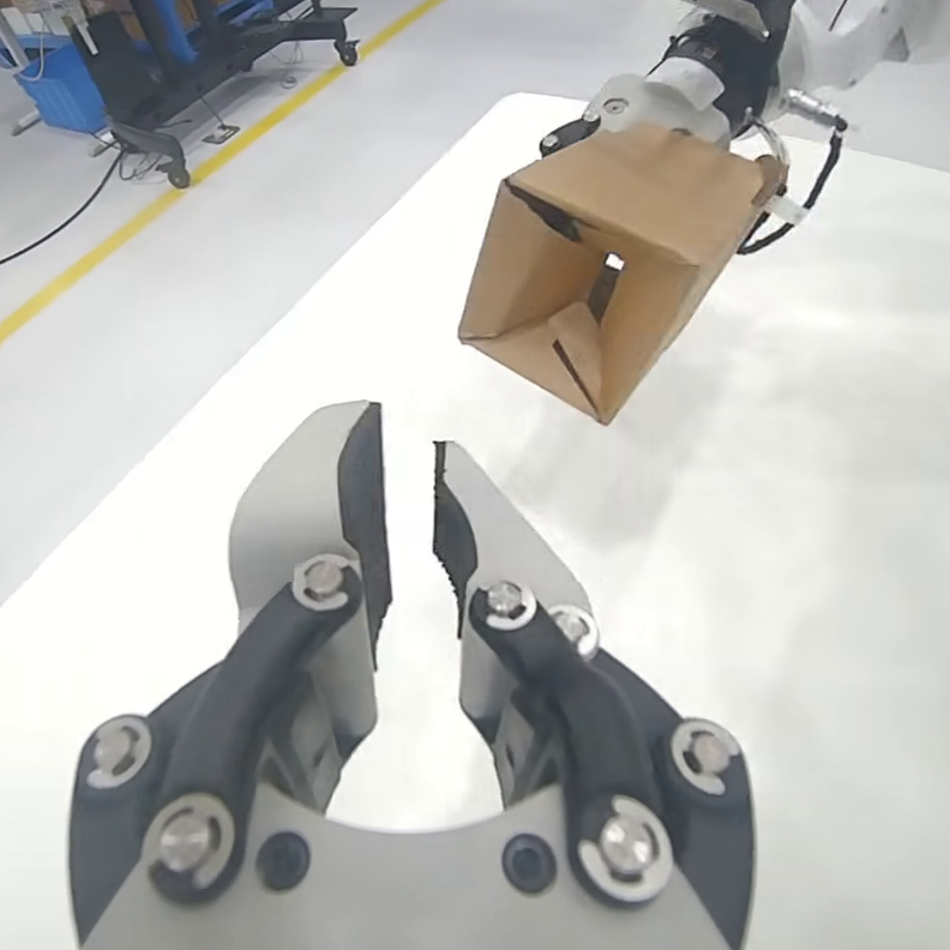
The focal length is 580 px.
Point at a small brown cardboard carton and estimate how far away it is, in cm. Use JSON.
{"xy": [609, 238], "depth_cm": 21.7}
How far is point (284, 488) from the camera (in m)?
0.107
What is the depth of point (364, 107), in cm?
210.5
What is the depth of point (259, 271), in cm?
164.2
